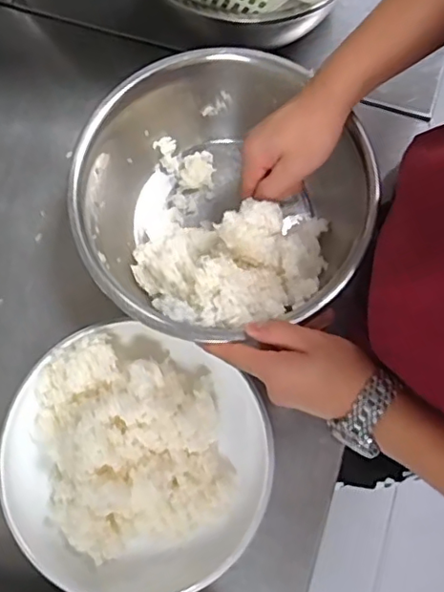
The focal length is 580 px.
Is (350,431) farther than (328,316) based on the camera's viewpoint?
No

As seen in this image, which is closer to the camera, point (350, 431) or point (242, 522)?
point (350, 431)

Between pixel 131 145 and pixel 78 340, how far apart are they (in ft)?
0.688

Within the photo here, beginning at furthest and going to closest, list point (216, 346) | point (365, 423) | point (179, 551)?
point (179, 551)
point (216, 346)
point (365, 423)

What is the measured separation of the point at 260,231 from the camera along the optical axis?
1.587 feet

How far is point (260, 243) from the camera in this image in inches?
19.20

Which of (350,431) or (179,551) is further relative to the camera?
(179,551)

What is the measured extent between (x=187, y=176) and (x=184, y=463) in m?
0.288

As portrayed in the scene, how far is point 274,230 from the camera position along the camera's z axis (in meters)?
0.486

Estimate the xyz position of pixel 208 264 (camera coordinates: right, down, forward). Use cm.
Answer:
(-1.2, -2.7, 50.1)

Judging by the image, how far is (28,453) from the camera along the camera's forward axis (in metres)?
0.555

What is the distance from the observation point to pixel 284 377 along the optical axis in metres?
0.454

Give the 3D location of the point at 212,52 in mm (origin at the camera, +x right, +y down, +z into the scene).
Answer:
(-9, -230, 538)

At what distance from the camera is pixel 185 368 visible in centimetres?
56.8

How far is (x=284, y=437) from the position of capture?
0.568m

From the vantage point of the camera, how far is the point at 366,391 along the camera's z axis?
43.2 centimetres

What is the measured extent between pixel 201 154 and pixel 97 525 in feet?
1.264

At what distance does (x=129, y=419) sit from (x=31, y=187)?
29.3cm

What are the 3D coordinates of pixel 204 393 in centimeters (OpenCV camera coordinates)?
(-1.6, 9.1, 54.0)

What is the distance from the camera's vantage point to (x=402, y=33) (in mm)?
454

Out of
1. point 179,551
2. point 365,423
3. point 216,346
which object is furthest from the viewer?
point 179,551

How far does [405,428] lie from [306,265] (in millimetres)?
185

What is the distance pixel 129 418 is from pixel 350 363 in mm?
197
